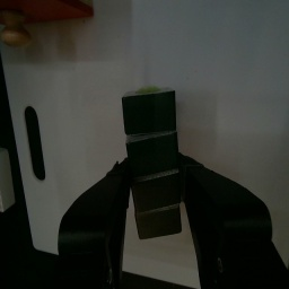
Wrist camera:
Say how far the roll at (x=149, y=135) is from point (x=161, y=78). (in meters) No need to be exact. Tell me briefly.
Answer:
Best guess: 0.08 metres.
whats closer to the camera the roll at (x=149, y=135) or point (x=139, y=71)
Tell me briefly.
Answer:
The roll at (x=149, y=135) is in front.
Distance of point (x=230, y=226) relative to point (x=242, y=22)? (in meters) No need to be exact. Tell me briefly.
Answer:
~0.15 metres
How far away from the viewer does point (x=230, y=226) sit? (in meters) No need to be exact. Tell me briefly.
Answer:
It's 0.07 metres away.
If I drew a straight line from point (x=139, y=71) to point (x=141, y=23), how long would it be? (in meters) No need to be exact. Tell me briefly.
Answer:
Around 0.04 metres.
I'd like the distance from the camera to point (x=141, y=23). (in meters) No need to be exact. Tell me briefly.
Answer:
Estimated at 0.18 metres.
